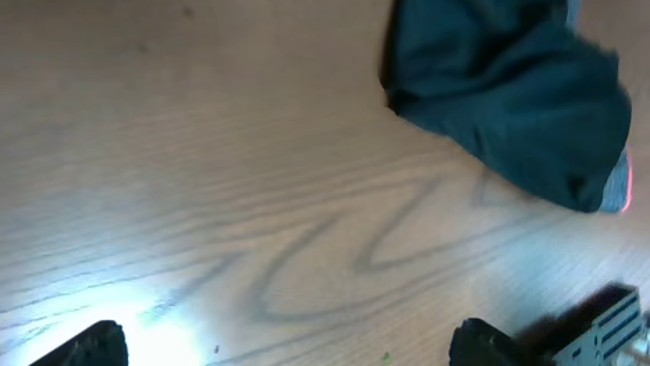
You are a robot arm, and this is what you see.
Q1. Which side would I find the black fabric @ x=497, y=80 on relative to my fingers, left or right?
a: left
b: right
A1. b

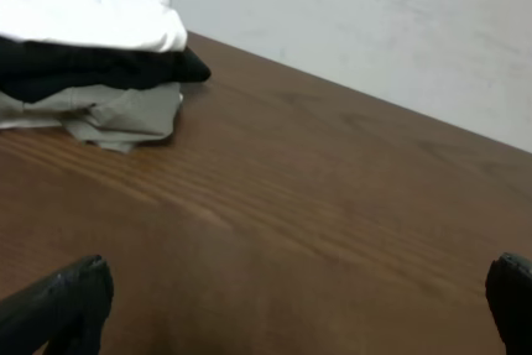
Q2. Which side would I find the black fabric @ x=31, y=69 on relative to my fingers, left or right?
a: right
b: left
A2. b

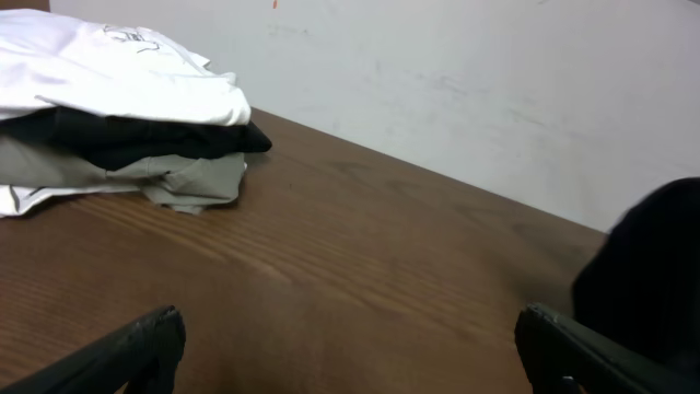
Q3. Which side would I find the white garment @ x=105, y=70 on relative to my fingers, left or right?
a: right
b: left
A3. b

